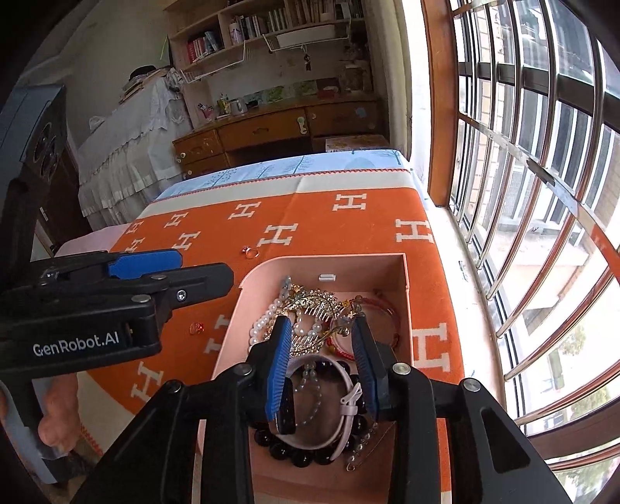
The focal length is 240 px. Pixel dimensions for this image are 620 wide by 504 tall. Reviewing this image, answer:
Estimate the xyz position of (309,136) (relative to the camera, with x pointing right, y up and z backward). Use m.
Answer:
(-0.053, 0.631, -1.025)

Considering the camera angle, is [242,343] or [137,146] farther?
[137,146]

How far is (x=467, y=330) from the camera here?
51.4 cm

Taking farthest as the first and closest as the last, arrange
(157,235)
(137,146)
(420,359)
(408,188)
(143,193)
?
1. (143,193)
2. (137,146)
3. (157,235)
4. (408,188)
5. (420,359)

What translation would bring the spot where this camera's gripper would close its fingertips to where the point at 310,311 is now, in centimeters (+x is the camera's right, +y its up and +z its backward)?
(-1.0, -0.2, -7.6)

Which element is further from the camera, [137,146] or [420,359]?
[137,146]

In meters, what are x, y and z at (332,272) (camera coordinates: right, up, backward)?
(0.011, -0.005, -0.205)

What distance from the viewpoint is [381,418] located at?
6.4 cm

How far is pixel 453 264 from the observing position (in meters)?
0.672

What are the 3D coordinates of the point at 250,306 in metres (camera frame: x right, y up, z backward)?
(-0.059, -0.033, -0.194)

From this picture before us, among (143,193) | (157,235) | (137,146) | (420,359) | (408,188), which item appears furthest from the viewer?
(143,193)

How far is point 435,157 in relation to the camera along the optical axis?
2.398 ft

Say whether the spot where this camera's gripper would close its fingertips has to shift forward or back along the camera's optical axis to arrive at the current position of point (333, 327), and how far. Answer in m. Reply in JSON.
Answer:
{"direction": "forward", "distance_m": 0.062}

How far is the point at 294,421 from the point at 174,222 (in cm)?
43.4

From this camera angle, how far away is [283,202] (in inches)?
14.42

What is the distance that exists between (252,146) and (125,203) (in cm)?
113.5

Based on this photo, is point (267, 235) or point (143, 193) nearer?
point (267, 235)

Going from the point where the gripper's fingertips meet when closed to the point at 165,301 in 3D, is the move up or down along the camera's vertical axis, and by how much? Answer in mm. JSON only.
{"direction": "up", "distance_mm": 22}

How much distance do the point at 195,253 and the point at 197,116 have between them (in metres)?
1.516

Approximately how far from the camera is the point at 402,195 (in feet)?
1.080

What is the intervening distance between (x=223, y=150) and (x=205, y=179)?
0.733 meters

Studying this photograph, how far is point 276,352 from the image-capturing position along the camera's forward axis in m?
0.088

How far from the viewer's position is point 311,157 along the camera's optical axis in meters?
0.501

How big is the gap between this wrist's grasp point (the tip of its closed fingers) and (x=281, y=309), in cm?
9.1

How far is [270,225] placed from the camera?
32.8 centimetres

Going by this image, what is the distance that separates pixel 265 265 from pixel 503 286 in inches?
26.99

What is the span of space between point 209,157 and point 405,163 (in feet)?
3.826
